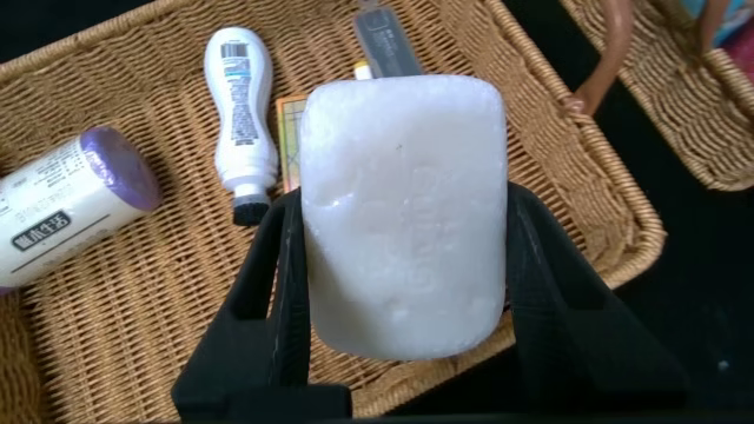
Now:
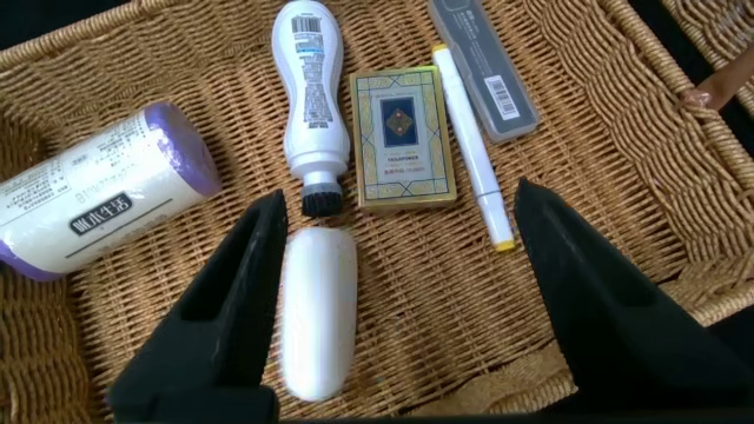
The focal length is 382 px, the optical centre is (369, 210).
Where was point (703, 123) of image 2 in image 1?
[581, 126]
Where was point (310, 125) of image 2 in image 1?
[237, 142]
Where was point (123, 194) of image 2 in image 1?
[61, 212]
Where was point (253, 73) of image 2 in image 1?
[194, 95]
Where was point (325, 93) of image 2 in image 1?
[251, 113]
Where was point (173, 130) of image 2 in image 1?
[107, 152]
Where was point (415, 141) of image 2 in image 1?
hidden
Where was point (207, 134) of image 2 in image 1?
[151, 154]
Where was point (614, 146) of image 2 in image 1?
[523, 149]
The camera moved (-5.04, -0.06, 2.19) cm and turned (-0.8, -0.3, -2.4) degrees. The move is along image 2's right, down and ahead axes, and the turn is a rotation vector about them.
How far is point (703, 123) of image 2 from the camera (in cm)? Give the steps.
Match in image 1: (581, 126)
Lens distortion: small
With the camera's turn undone = (581, 126) rotated by (0.8, 0.3, 2.4) degrees = (588, 129)
Disparity in x = 588 - 703 = -115 px
Pixels from centre = 588 - 369 = 219 px
Depth = (focal length · move right - pixels from centre · move ahead) / disparity = (382 · (-5.04) - 219 · 2.19) / (-115) = (-1925.28 - 479.61) / (-115) = -2404.89 / (-115) = 20.9 cm
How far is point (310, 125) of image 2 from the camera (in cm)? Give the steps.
Match in image 1: (237, 142)
Lens distortion: small
With the camera's turn undone = (237, 142) rotated by (0.8, 0.3, 2.4) degrees = (242, 131)
Disparity in x = 242 - 310 = -68 px
Pixels from centre = 242 - 369 = -127 px
Depth = (focal length · move right - pixels from centre · move ahead) / disparity = (382 · (-5.04) - (-127) · 2.19) / (-68) = (-1925.28 - (-278.13)) / (-68) = -1647.15 / (-68) = 24.2 cm
